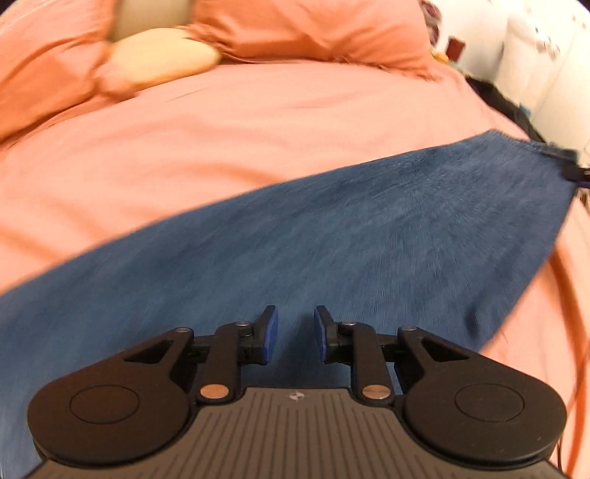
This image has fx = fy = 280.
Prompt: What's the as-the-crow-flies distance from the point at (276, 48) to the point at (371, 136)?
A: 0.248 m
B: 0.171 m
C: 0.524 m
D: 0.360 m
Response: A

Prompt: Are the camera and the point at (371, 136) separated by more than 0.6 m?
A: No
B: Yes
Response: A

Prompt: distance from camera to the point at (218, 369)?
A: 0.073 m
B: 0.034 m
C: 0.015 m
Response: A

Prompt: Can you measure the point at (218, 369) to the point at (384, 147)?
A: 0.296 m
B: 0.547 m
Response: A

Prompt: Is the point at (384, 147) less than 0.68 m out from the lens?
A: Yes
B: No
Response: A

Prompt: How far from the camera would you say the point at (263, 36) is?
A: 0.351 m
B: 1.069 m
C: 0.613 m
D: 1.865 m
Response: A

